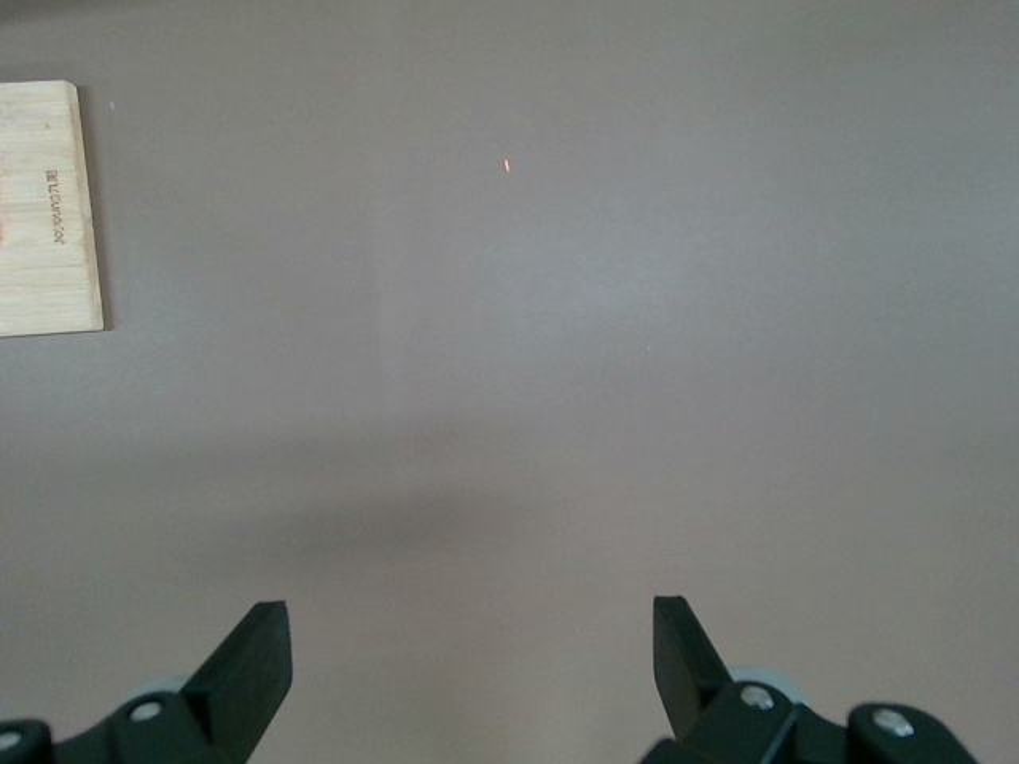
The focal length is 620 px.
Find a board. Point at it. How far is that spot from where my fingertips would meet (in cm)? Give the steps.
Where the fingertips would meet: pixel (472, 608), depth ≈ 16.4 cm
Board: pixel (48, 239), depth ≈ 59.0 cm
Ahead = object depth - fingertip depth = 59.0 - 16.4 = 42.6 cm
Right of the fingertips ≈ -43.9 cm
Down from the fingertips ≈ -20.0 cm
Straight-line distance = √(ahead² + right² + down²) = √(42.6² + (-43.9)² + (-20.0)²) = 64.4 cm
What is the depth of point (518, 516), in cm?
63.2
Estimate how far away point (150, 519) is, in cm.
62.8
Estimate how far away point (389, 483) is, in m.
0.628
